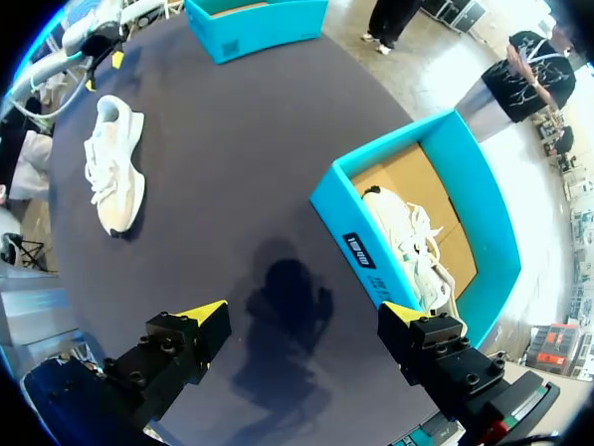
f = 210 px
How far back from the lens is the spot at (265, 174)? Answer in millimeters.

The spot at (265, 174) sits 348 millimeters from the camera.

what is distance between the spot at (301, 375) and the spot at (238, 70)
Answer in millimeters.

The actual distance between the spot at (301, 375) and the spot at (238, 70) is close to 649 millimeters.

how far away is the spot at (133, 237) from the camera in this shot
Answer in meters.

The spot at (133, 237) is at a depth of 0.304 meters.

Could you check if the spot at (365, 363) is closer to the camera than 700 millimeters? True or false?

true

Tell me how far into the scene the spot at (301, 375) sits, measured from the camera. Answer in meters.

The spot at (301, 375) sits 0.302 meters from the camera.

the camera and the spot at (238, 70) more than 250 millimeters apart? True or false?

true

